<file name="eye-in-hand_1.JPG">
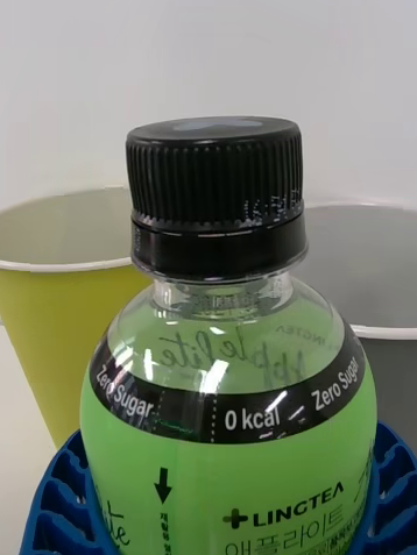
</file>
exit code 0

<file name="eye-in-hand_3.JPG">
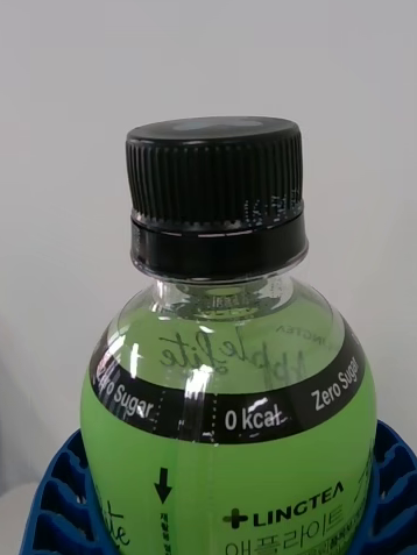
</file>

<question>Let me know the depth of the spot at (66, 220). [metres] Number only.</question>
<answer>0.402</answer>
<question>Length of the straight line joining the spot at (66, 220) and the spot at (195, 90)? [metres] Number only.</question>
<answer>0.182</answer>
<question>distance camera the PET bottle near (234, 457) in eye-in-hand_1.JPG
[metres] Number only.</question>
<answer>0.082</answer>
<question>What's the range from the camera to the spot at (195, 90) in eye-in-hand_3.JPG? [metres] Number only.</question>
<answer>0.274</answer>
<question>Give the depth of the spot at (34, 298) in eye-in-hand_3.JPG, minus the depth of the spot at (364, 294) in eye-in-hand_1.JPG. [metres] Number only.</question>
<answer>0.104</answer>
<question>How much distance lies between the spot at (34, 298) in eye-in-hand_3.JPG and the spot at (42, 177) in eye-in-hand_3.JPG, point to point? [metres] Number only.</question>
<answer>0.150</answer>
